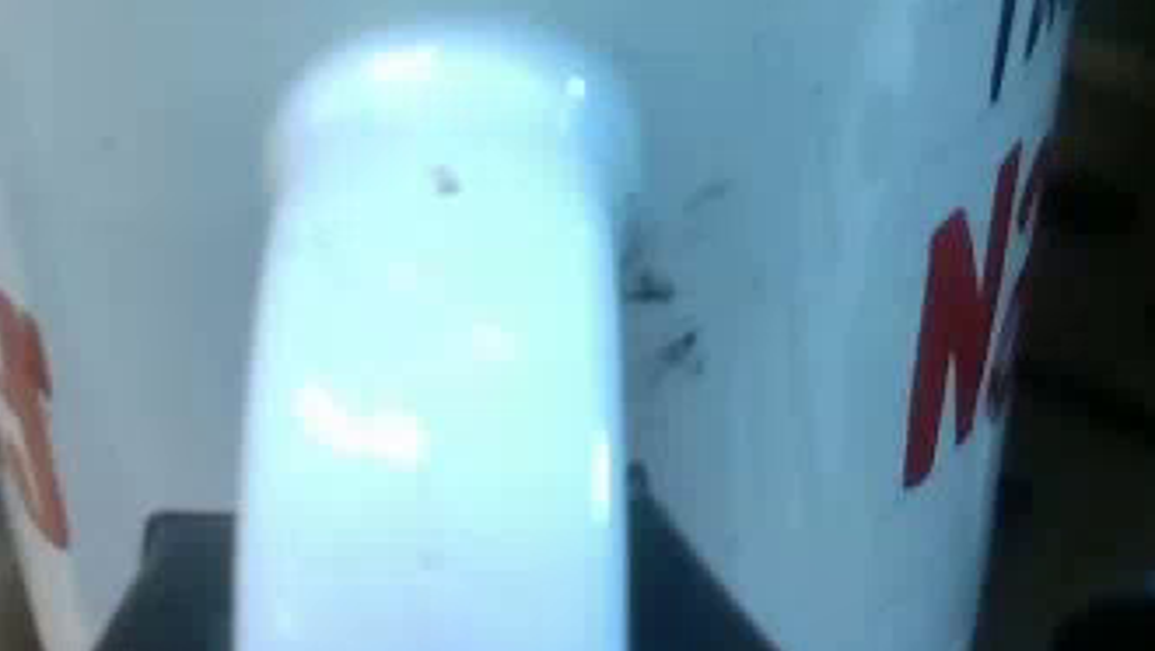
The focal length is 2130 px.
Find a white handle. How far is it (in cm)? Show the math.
Location: (435, 425)
Endpoints: (244, 501), (622, 506)
Apparent size = √((622 − 244)² + (506 − 501)²) = 378 px
True size ≈ 1.6 cm
Depth = focal length × true size ÷ apparent size = 2130 × 1.6 ÷ 378 = 9.0 cm
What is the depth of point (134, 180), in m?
0.13
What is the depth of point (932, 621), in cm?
16.4
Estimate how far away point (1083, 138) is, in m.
0.23
